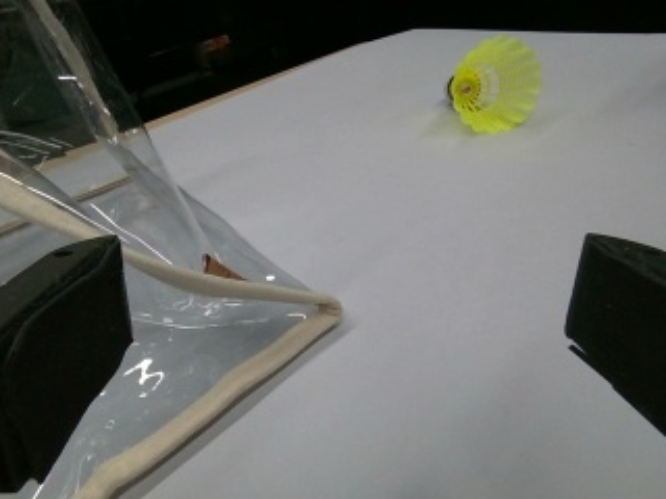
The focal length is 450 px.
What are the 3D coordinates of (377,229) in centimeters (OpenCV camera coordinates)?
(2.4, -1.1, 25.0)

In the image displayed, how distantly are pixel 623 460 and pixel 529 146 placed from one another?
224 millimetres

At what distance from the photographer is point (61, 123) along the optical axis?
1.017 ft

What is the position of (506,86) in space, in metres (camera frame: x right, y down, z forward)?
(0.127, -0.120, 0.335)

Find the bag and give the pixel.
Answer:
[134, 312]

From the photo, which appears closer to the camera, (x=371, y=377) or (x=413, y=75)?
(x=371, y=377)

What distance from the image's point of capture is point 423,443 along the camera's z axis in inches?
5.76

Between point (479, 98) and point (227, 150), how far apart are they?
20.0 centimetres

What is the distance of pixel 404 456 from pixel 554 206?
168 millimetres

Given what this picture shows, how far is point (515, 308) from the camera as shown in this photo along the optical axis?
19.0 cm

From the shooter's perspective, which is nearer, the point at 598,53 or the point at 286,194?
the point at 286,194

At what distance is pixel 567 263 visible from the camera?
210mm

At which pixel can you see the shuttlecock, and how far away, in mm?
(498, 84), 336 mm

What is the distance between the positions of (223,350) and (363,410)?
6.4cm

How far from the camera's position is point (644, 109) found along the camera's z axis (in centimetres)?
33.7

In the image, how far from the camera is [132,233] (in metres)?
0.274

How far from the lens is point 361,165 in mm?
318

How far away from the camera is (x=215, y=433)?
0.515ft

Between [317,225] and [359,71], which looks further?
[359,71]
